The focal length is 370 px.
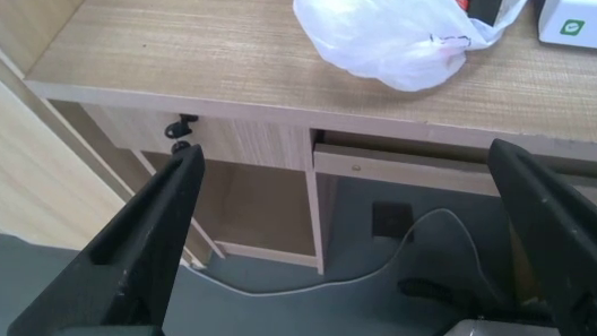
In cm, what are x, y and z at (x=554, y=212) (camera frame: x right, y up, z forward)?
(6.4, -1.1, 9.0)

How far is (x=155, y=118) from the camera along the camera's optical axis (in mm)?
434

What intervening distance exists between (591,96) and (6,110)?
0.628m

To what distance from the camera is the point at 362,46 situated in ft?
0.996

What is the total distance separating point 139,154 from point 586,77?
1.865 feet

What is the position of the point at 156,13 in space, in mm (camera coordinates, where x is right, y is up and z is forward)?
(-170, 186, 446)

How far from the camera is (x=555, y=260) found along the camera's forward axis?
0.292ft

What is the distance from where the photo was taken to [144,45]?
418mm

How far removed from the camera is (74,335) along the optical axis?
6.5 cm

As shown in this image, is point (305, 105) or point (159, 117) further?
point (159, 117)

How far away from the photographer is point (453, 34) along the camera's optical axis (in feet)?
1.034

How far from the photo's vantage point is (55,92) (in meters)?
0.416

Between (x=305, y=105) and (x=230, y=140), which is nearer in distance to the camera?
(x=305, y=105)

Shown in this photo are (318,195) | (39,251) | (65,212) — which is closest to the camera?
(318,195)

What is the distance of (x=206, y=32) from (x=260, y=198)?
22.25 inches

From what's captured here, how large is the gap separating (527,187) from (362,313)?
0.863 meters

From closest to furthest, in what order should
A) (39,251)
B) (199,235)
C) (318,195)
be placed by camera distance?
(318,195), (199,235), (39,251)

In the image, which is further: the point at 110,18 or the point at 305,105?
the point at 110,18

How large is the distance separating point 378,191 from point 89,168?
0.742 metres

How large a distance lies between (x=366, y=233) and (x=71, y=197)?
2.247ft

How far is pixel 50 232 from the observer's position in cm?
85.9

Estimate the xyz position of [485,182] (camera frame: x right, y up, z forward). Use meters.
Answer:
(0.226, -0.018, 0.437)

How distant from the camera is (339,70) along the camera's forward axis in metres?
0.380
